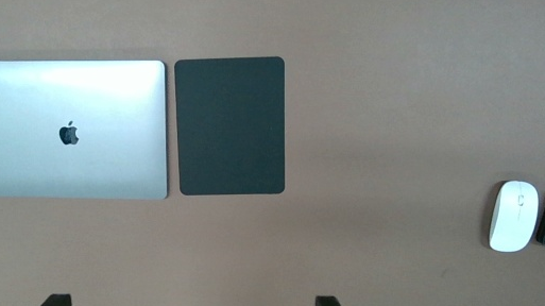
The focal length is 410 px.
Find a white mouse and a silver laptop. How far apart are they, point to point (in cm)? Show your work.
White mouse: pixel (514, 220), depth ≈ 61.6 cm
Silver laptop: pixel (65, 130), depth ≈ 63.2 cm
Gap in the image plane ≈ 69.7 cm
Depth gap = 63.2 - 61.6 = 1.6 cm
Straight-line distance = √(gap in the image plane² + depth gap²) = √(69.7² + 1.6²) = 69.7 cm
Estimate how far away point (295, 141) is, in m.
0.632
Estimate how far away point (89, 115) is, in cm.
62.7
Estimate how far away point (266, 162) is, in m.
0.639
